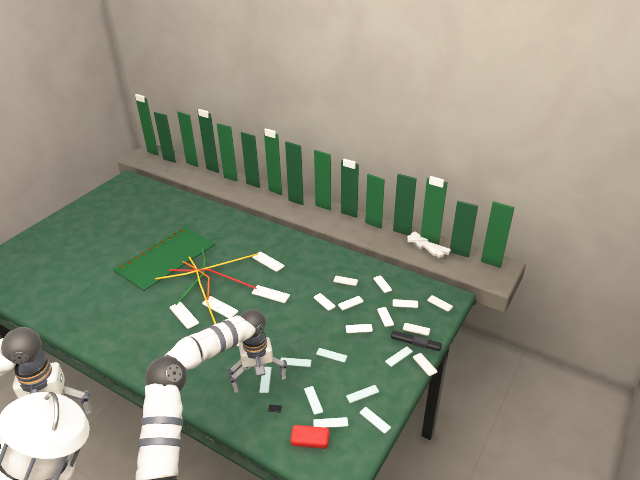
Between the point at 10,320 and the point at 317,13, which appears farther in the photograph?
the point at 317,13

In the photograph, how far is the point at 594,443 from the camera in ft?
7.833

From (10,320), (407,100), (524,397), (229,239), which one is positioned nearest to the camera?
(10,320)

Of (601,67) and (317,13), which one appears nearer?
(601,67)

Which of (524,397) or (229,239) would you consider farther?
(524,397)

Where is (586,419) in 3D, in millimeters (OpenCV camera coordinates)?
(1148, 773, 2480)

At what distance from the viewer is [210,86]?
2970 mm

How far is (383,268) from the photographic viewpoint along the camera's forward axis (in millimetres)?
2095

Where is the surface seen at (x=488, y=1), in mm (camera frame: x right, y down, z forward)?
(596, -843, 2036)

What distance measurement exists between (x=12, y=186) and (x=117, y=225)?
97.8 centimetres

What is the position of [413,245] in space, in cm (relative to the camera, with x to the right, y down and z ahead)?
(35.7, 2.1, 220.0)

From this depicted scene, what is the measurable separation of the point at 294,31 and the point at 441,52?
0.681 meters

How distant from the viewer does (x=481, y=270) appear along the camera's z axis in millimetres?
2077

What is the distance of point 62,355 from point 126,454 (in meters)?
0.744

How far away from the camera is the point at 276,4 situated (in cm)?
250.0

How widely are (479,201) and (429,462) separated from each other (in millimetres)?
1107

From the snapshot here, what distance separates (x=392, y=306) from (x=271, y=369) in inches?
18.61

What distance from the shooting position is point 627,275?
2.311 m

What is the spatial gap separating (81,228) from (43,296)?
15.77 inches

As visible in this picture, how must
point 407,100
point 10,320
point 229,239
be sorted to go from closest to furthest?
point 10,320, point 229,239, point 407,100

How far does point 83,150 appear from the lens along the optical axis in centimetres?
324.1

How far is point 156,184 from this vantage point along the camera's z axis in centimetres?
258.2

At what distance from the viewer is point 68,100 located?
3.059 metres
